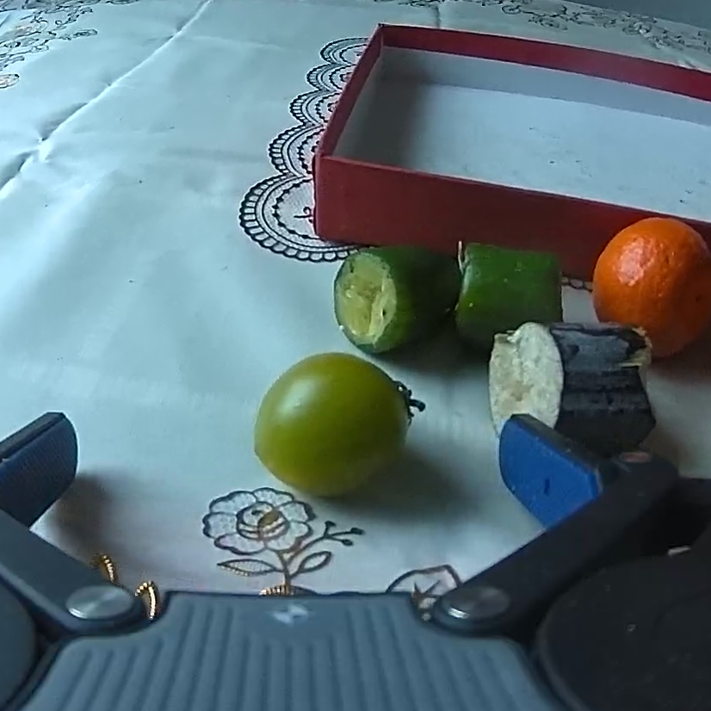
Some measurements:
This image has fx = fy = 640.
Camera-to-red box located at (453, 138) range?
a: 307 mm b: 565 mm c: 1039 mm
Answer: a
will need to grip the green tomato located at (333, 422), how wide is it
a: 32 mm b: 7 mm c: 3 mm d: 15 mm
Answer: a
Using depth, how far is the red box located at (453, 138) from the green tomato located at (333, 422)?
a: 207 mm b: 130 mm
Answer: a
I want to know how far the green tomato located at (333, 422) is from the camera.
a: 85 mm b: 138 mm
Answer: b
